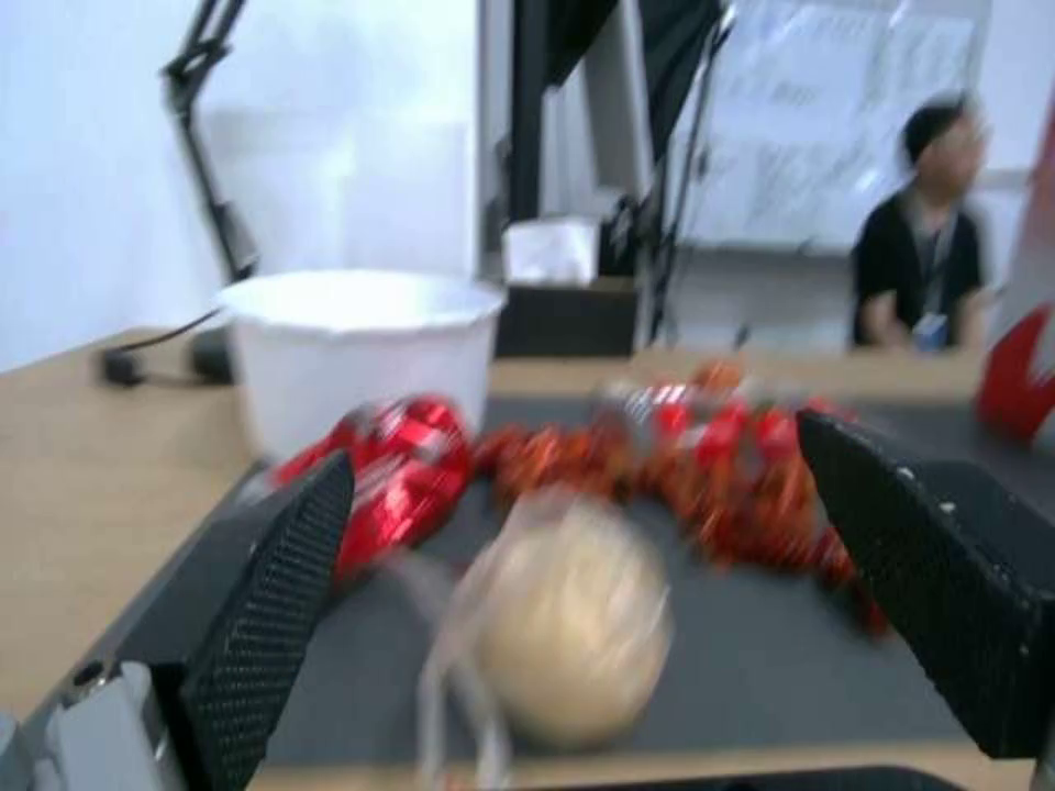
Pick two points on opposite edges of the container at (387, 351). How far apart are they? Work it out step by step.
Real size ≈ 20.2 cm
Edges: (237, 372), (493, 337)
Apparent size = √((493 − 237)² + (372 − 337)²) = 258 px
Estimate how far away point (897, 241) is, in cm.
195.5
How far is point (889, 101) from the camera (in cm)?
255.6
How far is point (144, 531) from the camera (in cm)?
33.5
